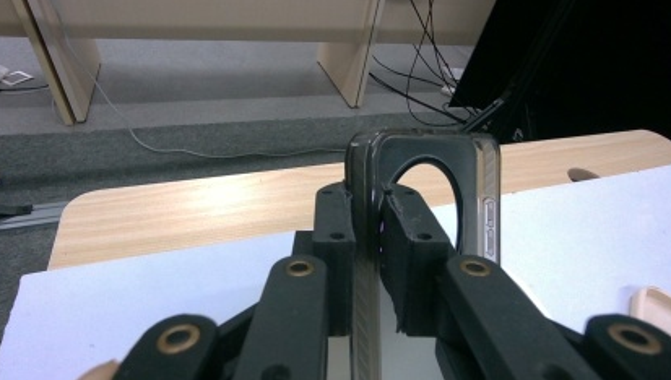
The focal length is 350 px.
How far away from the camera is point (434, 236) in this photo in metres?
0.080

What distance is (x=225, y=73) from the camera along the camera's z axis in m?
1.844

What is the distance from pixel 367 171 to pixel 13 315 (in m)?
0.231

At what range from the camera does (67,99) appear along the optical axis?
1.327 meters

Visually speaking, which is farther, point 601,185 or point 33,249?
point 33,249

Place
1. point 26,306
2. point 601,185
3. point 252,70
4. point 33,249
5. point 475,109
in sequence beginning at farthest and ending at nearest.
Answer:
1. point 252,70
2. point 475,109
3. point 33,249
4. point 601,185
5. point 26,306

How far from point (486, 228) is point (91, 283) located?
23.8 cm

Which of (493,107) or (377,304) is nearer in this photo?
(377,304)

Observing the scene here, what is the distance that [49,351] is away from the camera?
0.193 m

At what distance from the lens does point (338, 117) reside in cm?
168.1

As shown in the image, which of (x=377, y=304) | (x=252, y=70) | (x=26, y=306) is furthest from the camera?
(x=252, y=70)

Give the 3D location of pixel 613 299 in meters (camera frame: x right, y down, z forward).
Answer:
(0.219, 0.087, 0.276)

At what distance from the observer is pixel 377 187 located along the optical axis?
0.109 m

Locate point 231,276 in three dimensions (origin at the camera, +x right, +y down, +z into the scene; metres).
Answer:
(-0.072, 0.060, 0.243)

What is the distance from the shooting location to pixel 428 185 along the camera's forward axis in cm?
37.5

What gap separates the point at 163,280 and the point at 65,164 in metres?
1.316

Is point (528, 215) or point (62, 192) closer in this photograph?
point (528, 215)

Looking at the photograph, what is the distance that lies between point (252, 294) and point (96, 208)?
0.554 feet

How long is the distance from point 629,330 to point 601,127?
138.0cm

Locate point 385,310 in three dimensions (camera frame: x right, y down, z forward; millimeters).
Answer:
(14, 34, 100)

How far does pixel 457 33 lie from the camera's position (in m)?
1.596

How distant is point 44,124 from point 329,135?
1128 mm

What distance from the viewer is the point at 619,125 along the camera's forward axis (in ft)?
3.577
